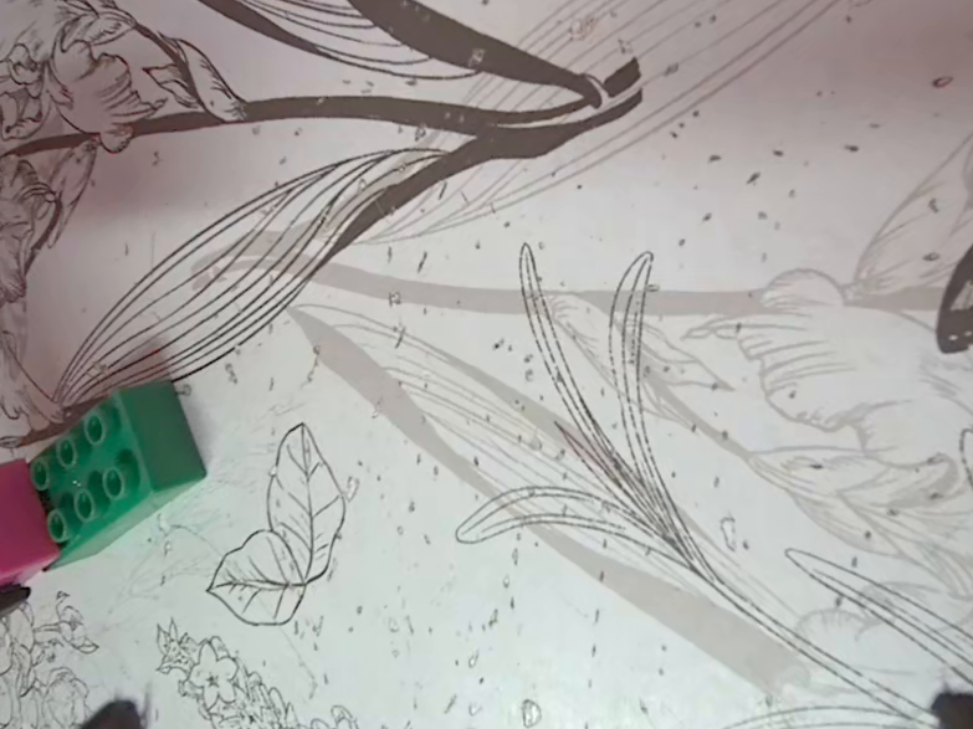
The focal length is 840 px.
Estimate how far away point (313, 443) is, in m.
0.235
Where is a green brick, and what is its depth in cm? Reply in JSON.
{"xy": [122, 461], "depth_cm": 24.7}
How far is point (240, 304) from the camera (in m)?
0.248
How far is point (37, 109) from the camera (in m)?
0.291
